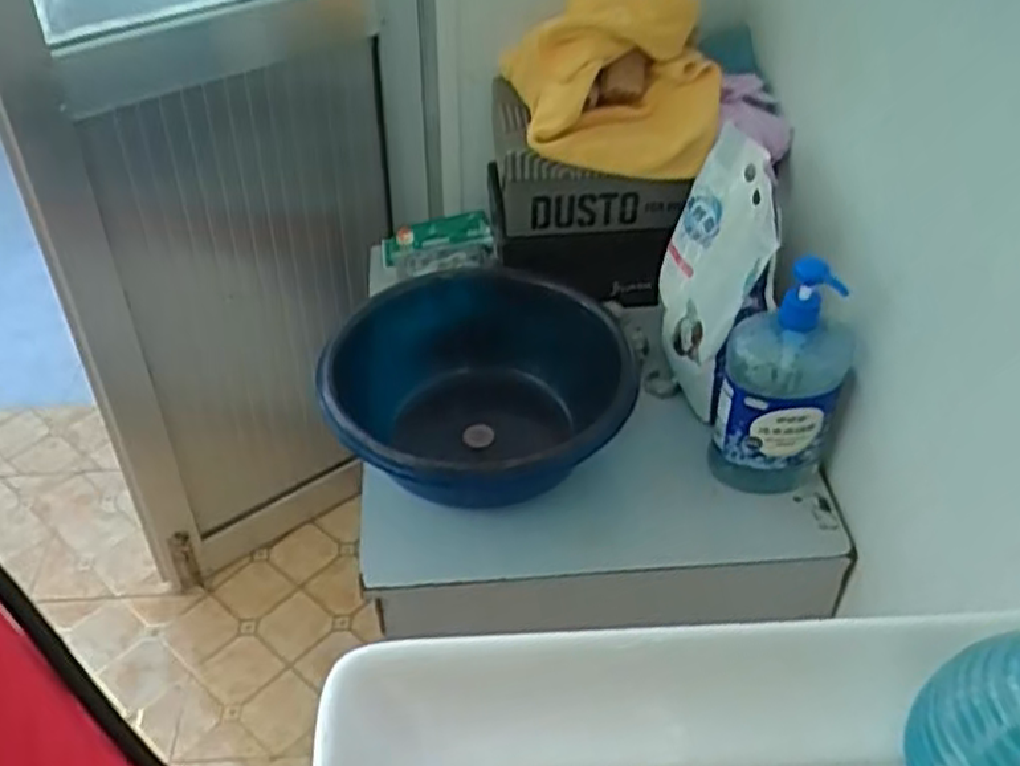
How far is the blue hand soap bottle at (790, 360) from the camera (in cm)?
94.9
